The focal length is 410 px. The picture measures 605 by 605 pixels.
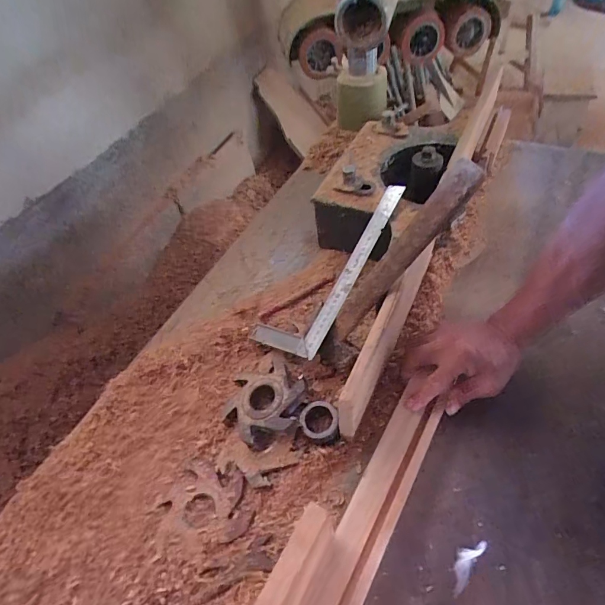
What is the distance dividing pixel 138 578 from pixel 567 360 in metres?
0.583

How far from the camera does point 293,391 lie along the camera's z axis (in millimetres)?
514

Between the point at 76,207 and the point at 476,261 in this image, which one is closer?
the point at 476,261

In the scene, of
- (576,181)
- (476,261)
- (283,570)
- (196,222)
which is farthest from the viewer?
(196,222)

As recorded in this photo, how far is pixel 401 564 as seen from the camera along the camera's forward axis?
427 millimetres

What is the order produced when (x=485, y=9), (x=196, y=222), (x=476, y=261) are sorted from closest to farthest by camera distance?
1. (x=476, y=261)
2. (x=485, y=9)
3. (x=196, y=222)

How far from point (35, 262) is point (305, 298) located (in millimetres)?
773

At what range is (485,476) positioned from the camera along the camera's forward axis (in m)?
0.480

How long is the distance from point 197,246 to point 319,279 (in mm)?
799

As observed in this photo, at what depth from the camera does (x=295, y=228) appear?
0.779 metres

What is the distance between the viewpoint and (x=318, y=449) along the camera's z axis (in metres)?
0.495

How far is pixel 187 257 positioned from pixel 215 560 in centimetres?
105.0

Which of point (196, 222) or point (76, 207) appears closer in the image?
point (76, 207)

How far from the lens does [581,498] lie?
453 mm

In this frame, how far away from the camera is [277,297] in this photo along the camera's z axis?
0.663 metres

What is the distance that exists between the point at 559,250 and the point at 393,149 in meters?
0.319

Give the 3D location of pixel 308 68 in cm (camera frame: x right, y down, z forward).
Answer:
(1.6, -59.4, 105.1)

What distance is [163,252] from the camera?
1.325m

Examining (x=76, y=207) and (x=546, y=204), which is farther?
(x=76, y=207)

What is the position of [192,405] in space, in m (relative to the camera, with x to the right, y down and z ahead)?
(-0.150, 0.140, 0.560)

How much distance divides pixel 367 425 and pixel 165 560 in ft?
0.889

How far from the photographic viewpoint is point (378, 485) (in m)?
0.446

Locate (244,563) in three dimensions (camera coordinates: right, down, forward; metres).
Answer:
(-0.062, 0.276, 0.437)
